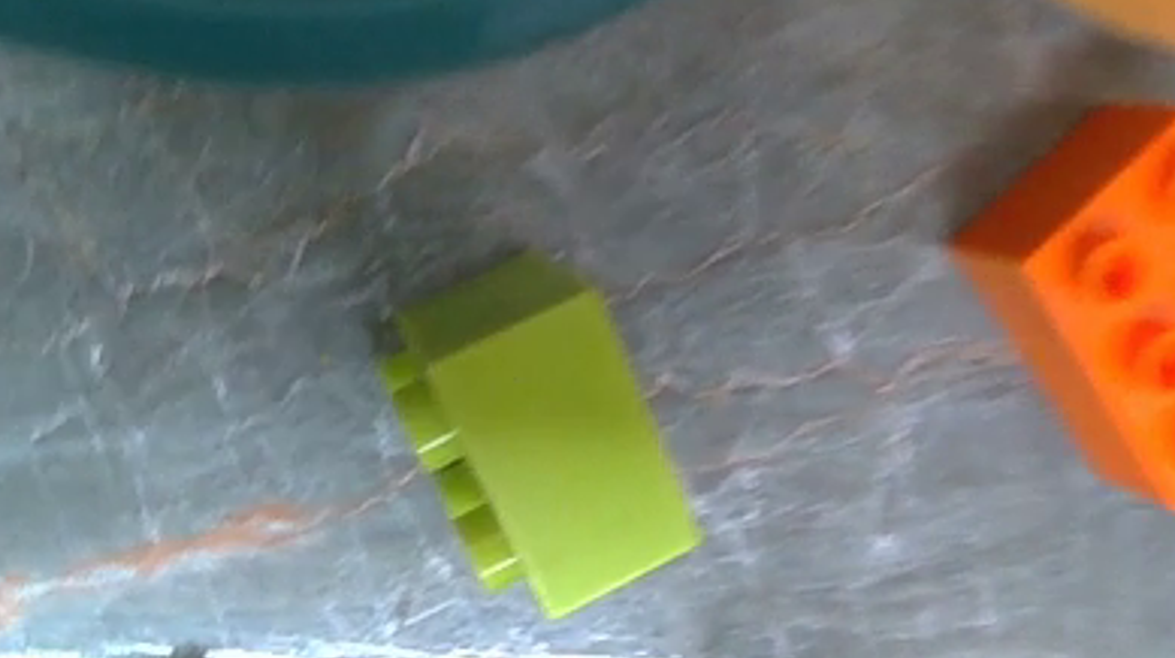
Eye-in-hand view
In real life, the one that is shorter in length out of the lime wedge brick at (x=536, y=436) and the loose orange brick at (x=1152, y=306) is the lime wedge brick.
Horizontal move in the image needed to bring the loose orange brick at (x=1152, y=306) to the lime wedge brick at (x=536, y=436): left.
The way the loose orange brick at (x=1152, y=306) must go, vertically in the frame, to land at the lime wedge brick at (x=536, y=436) is down.
